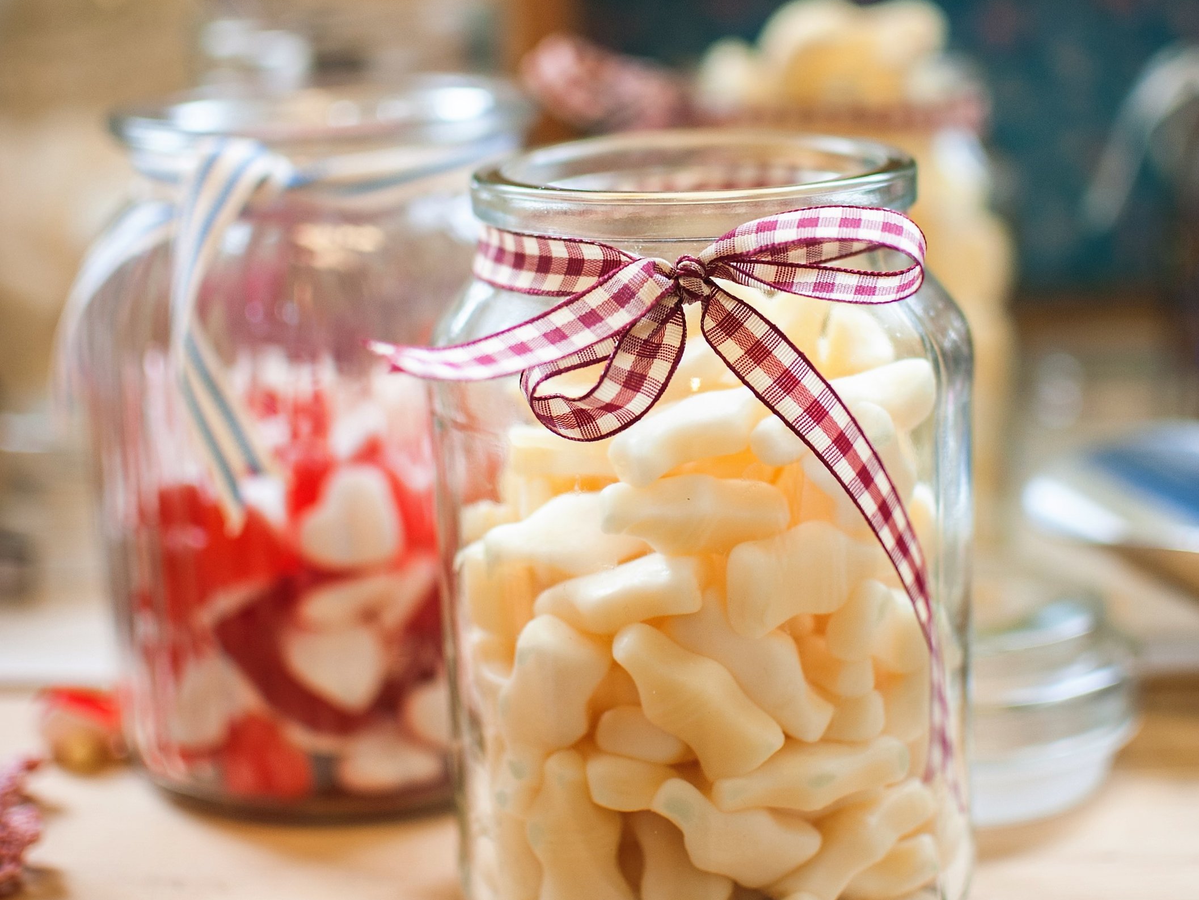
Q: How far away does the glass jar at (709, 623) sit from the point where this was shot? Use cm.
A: About 43.7 cm.
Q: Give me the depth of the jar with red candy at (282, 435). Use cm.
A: About 53.3 cm.
